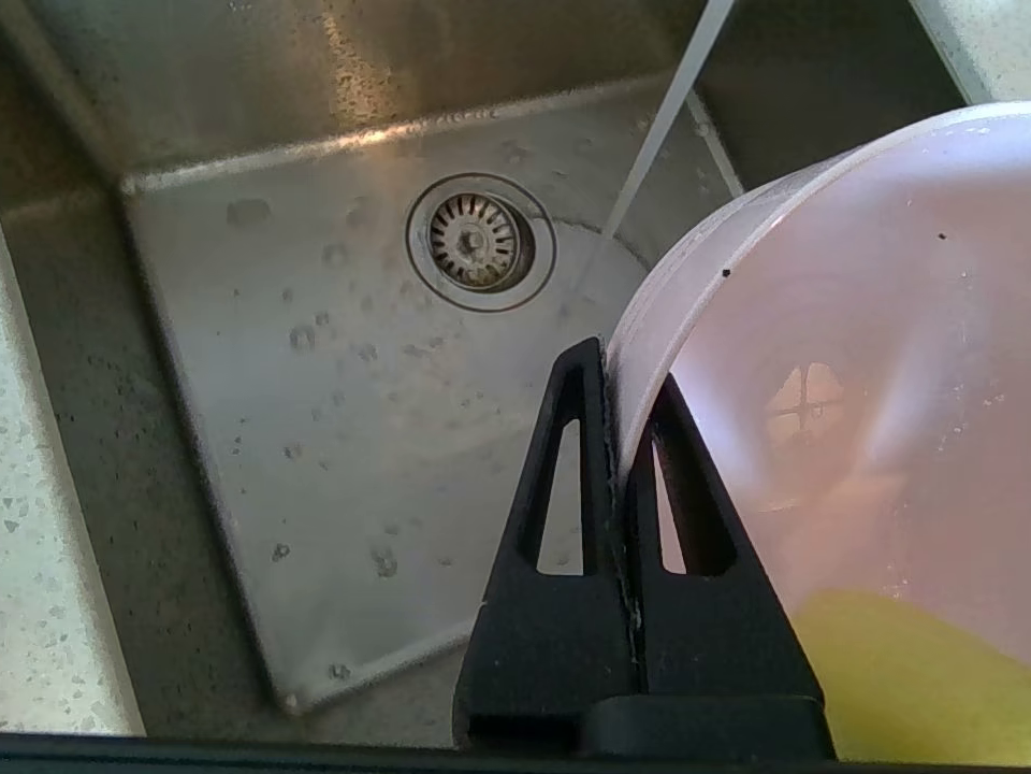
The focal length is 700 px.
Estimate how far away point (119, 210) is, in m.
0.46
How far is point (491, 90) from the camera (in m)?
0.55
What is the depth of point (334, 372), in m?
0.48
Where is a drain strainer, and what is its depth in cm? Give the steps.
Location: (479, 229)
Opposite edges: (407, 242), (553, 242)
Span in pixels = 553 − 407 = 146 px
Real span ≈ 11.5 cm
Depth = focal length × real span / span in pixels = 700 × 11.5 / 146 = 55.1 cm
